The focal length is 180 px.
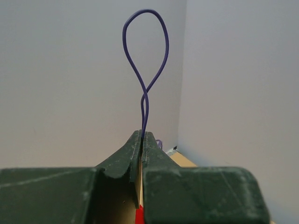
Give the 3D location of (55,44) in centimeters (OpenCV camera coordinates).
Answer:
(-21.7, -16.0, 41.3)

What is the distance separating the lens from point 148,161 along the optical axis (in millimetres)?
84

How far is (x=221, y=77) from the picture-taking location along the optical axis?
58.9cm

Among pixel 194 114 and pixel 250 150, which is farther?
pixel 194 114

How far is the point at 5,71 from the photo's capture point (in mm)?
374

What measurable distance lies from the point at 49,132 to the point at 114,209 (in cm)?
50.3

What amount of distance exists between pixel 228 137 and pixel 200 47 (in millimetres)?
327

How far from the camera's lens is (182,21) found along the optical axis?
61.7 cm

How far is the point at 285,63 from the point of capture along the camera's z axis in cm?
44.1

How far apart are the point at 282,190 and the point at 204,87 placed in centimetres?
40.1

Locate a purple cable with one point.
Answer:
(145, 56)

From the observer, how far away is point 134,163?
8.2 cm

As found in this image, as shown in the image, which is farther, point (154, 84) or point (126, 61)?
point (154, 84)

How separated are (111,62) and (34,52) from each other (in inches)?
7.40

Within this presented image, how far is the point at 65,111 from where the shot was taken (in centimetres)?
48.9

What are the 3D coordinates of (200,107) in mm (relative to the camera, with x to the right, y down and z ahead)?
(190, -27, 698)

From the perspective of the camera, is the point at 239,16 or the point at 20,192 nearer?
the point at 20,192

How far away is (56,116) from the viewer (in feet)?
1.571
